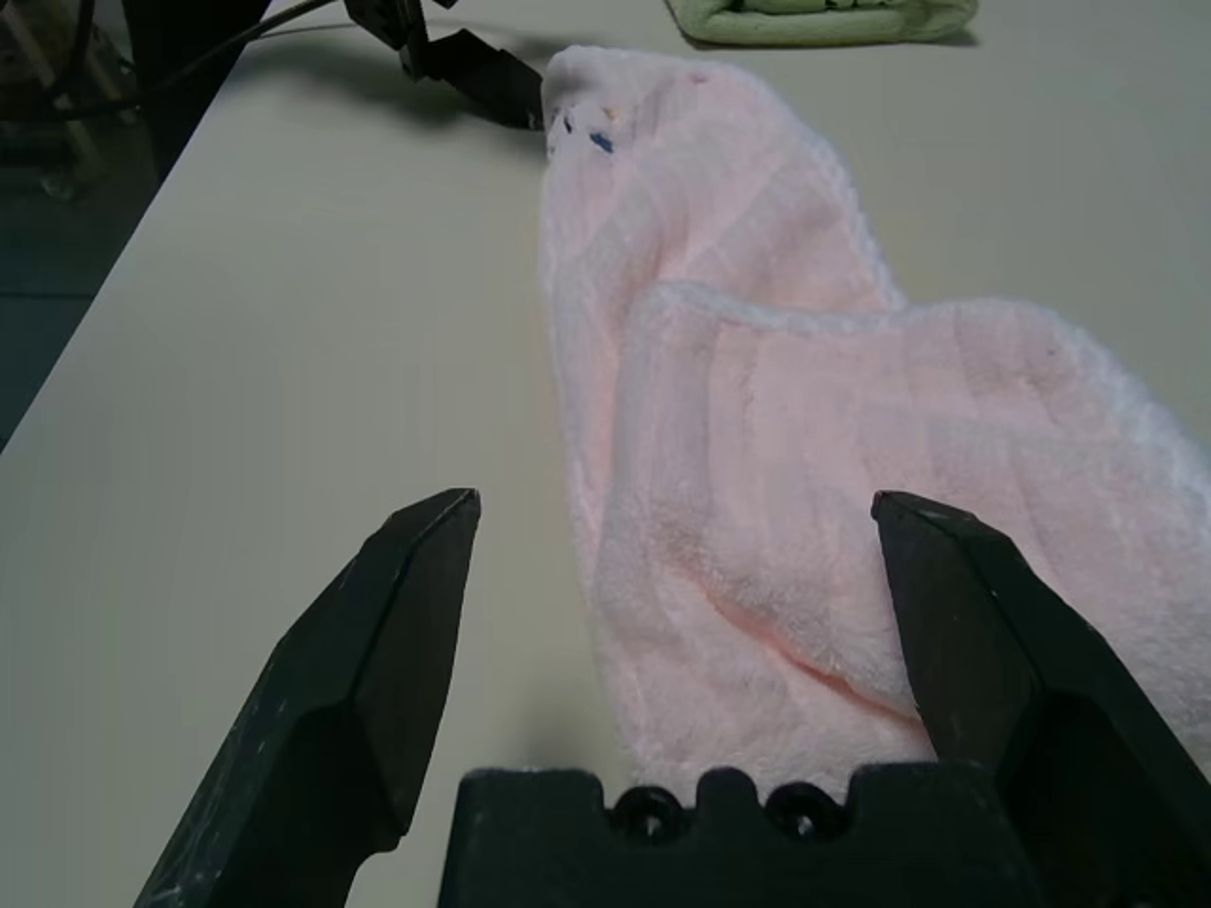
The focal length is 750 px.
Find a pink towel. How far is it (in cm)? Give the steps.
Pixel: (750, 377)
Endpoints: (564, 430), (1148, 394)
Size in pixels = sqrt((1148 - 564)^2 + (430 - 394)^2) = 585 px
True size ≈ 13.1 cm
Depth = focal length * true size / size in pixels = 750 * 13.1 / 585 = 16.8 cm
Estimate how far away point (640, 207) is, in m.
0.257
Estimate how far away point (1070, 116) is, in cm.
36.7
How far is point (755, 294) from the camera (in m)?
0.232
